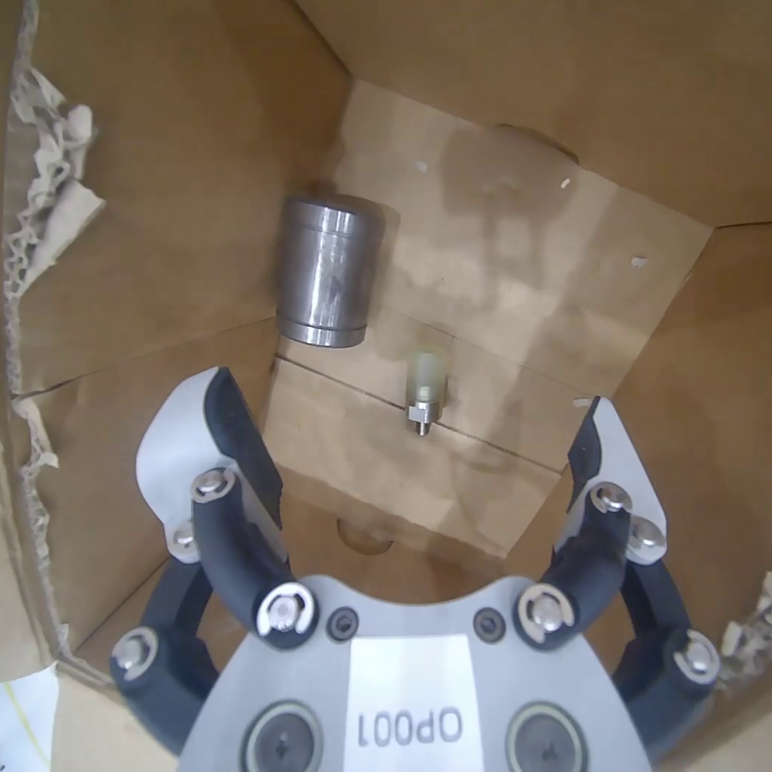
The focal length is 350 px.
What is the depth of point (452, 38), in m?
0.117
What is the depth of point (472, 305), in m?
0.217
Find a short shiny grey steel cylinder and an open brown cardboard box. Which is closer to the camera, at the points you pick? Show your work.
Short shiny grey steel cylinder: at (327, 275), depth ≈ 17.5 cm
Open brown cardboard box: at (710, 110), depth ≈ 10.0 cm
Depths: 10.0 < 17.5
Closer: open brown cardboard box
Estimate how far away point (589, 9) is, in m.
0.082
